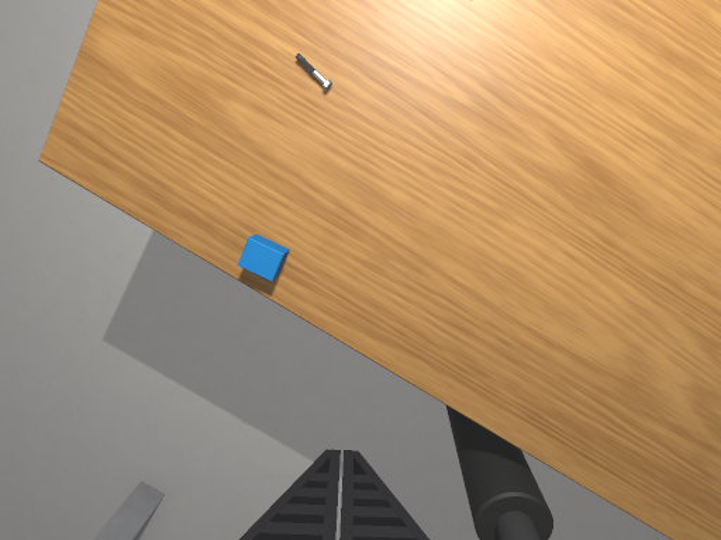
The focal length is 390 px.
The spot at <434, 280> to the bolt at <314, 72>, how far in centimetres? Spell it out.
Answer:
Twenty-four centimetres.
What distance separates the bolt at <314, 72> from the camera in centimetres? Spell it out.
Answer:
Thirty-seven centimetres.
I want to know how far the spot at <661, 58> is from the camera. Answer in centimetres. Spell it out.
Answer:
Thirty-six centimetres.
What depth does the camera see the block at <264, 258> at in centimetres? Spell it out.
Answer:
Forty centimetres.
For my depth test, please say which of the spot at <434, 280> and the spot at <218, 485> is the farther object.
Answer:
The spot at <218, 485>.
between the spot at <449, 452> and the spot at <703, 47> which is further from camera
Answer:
The spot at <449, 452>.
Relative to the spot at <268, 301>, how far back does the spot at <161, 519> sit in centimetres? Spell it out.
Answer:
Twenty-six centimetres.
